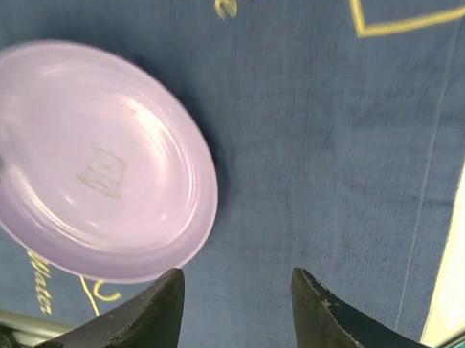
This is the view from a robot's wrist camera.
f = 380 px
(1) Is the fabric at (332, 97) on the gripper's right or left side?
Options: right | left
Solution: right
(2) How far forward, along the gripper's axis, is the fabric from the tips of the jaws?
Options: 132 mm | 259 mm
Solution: 132 mm
